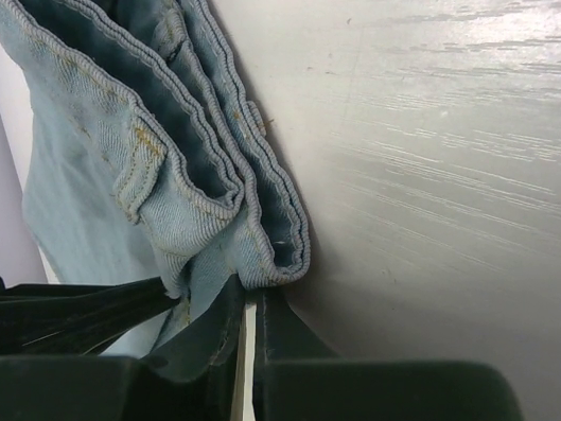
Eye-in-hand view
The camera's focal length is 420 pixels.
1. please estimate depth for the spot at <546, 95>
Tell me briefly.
The depth is 6.8 cm.
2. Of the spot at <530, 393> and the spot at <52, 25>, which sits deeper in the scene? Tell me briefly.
I think the spot at <52, 25>.
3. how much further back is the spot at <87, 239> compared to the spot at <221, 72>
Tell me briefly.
I'd say 15.1 cm.
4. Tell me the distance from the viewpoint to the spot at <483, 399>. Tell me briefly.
Depth: 3.1 cm.
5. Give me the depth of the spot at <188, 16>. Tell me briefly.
I'd say 13.1 cm.
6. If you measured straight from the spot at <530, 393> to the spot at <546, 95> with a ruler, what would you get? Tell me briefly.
Straight line: 5.7 cm.
